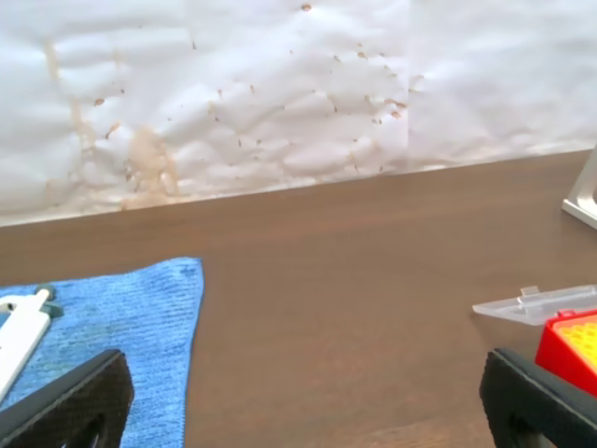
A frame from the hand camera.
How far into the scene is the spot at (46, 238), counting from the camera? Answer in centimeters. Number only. 54
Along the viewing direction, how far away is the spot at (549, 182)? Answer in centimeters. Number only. 58
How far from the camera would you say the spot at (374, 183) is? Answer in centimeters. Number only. 62
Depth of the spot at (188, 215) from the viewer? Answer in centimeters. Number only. 57
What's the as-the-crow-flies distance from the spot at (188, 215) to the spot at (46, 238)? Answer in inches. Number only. 7
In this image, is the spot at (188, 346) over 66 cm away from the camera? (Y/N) N.
